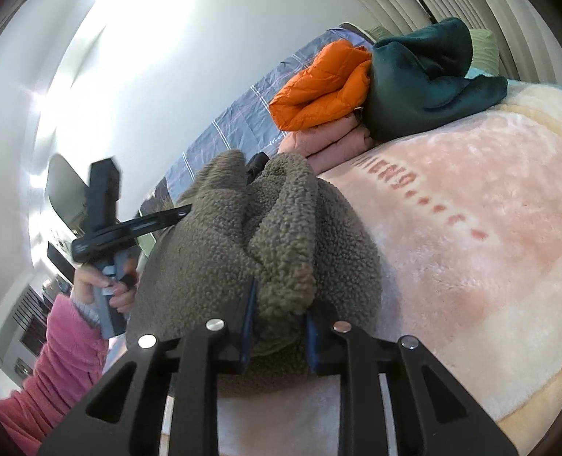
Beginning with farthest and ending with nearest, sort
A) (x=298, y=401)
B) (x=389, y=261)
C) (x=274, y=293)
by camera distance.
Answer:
(x=389, y=261) → (x=298, y=401) → (x=274, y=293)

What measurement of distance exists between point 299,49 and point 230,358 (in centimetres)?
145.0

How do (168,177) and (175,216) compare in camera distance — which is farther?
(168,177)

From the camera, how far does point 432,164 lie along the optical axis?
0.716 feet

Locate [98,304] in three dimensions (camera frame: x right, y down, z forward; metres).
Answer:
(-0.222, 0.094, 0.197)

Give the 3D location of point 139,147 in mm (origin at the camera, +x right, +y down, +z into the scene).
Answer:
(-1086, -627, 1418)

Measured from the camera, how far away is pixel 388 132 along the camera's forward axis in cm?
35.1

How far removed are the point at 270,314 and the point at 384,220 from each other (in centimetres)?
18.2

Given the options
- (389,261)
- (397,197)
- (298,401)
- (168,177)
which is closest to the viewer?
(298,401)

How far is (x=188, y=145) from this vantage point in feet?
4.519

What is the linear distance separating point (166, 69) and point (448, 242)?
1.688 metres

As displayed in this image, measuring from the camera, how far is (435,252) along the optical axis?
15.6 cm

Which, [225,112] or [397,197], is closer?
[397,197]

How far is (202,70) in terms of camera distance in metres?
1.106

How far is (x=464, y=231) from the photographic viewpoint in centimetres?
14.1

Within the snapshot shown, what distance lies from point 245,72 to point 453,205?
1.368 metres

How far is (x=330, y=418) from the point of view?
0.124 meters

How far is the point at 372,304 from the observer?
0.141 meters

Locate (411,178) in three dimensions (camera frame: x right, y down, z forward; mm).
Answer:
(155, -59, 231)

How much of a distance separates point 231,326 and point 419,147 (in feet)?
1.038

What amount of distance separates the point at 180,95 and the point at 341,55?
131.2 cm

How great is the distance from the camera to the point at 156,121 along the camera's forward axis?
1.301 meters
